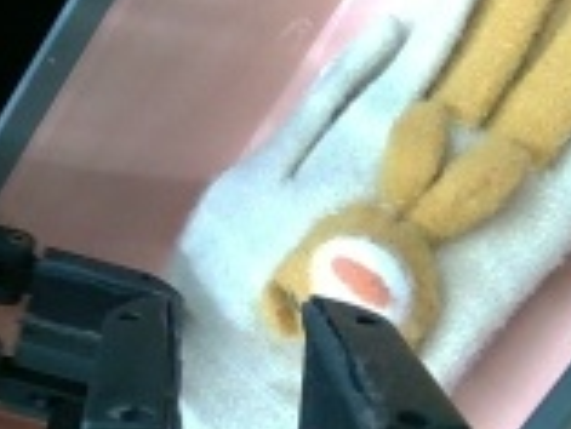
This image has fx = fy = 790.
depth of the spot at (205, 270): 23cm
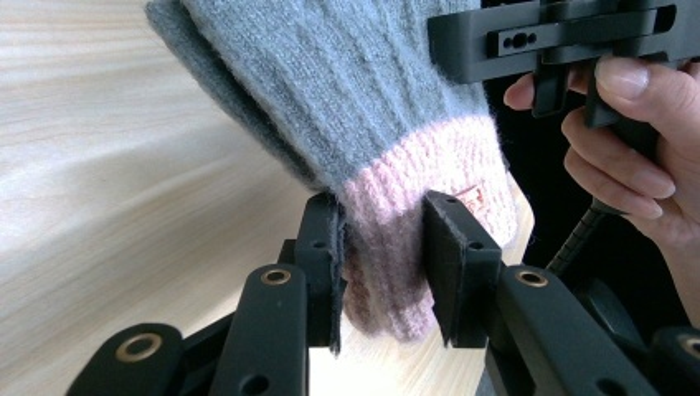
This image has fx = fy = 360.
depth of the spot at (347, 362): 20cm
